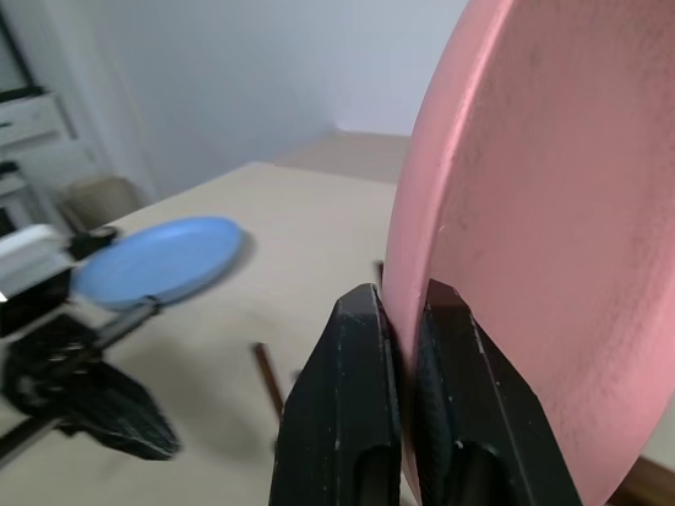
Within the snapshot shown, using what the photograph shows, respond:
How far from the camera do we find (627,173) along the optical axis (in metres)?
0.158

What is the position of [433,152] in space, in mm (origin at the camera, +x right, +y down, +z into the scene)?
(14, -14, 69)

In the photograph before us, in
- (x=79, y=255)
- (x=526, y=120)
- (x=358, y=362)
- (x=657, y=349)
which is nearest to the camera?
(x=358, y=362)

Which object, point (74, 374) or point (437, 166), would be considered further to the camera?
point (74, 374)

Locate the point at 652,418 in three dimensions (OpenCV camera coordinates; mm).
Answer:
(122, 64, 181)

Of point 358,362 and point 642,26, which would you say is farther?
point 642,26

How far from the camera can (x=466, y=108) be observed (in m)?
0.066

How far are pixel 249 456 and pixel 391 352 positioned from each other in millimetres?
259

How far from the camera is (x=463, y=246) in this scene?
0.337ft

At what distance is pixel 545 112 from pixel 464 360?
72 mm

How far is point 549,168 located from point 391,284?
0.069 metres

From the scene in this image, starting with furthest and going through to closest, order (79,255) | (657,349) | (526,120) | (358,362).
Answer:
1. (79,255)
2. (657,349)
3. (526,120)
4. (358,362)

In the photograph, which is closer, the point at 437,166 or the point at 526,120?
the point at 437,166

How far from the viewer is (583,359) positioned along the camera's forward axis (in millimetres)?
170

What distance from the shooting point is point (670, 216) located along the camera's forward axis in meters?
0.181

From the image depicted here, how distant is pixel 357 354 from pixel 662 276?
0.570 feet

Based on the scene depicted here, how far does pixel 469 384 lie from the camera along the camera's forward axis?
64 mm

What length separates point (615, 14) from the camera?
117 millimetres

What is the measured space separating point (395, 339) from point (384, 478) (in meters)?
0.022

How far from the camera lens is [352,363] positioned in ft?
0.217

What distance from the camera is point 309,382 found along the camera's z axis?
0.217 ft

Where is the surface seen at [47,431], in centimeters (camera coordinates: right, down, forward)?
(-14.7, 9.1, 24.3)
